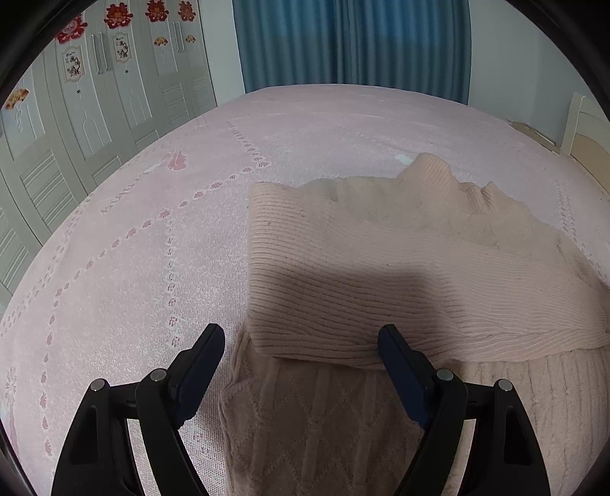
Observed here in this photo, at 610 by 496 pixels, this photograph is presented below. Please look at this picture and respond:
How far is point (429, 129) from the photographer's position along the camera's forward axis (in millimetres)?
400

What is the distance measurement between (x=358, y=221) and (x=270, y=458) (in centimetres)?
17.6

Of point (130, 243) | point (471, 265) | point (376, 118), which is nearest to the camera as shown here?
point (471, 265)

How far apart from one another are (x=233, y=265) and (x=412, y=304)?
0.430 ft

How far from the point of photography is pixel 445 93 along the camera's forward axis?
3.971 feet

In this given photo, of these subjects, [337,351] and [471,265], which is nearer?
[337,351]

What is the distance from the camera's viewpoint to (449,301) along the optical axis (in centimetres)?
13.1

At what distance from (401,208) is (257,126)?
1.278 ft

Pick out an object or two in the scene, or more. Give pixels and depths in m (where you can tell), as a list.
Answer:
- pink bedspread [134, 267]: 0.185 m
- headboard [583, 130]
- peach knit sweater [381, 275]: 0.148 m
- blue curtain [351, 42]

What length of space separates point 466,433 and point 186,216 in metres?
0.298

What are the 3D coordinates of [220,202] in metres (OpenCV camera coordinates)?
(-0.089, -0.069, 0.240)

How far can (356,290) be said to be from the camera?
5.51 inches

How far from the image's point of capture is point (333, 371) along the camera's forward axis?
4.60 inches

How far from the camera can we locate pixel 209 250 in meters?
0.191

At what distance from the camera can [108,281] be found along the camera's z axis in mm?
177

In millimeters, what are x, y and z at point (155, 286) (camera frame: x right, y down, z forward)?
(-122, 18, 168)

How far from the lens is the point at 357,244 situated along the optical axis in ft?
0.544

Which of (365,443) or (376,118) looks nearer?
(365,443)
